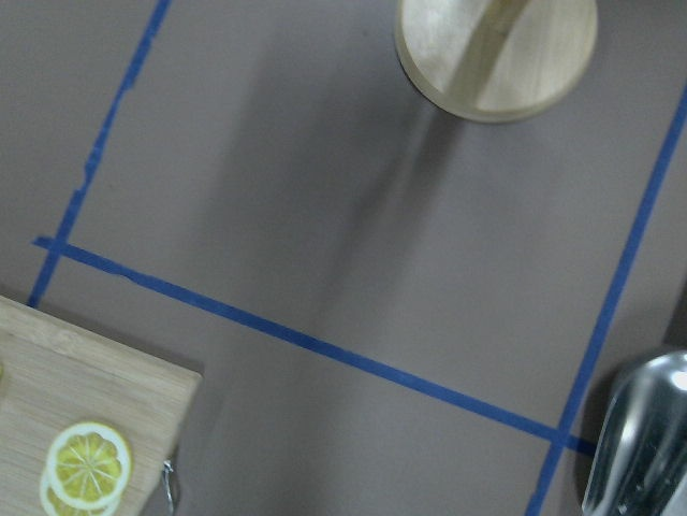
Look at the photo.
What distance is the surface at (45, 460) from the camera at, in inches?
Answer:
13.6
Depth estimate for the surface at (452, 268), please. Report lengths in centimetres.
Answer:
37.0
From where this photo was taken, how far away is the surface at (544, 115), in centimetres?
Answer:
37.4
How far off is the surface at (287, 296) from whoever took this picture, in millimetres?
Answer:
370
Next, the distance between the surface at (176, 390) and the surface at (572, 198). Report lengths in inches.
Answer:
12.7
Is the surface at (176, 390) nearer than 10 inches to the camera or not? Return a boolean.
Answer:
False
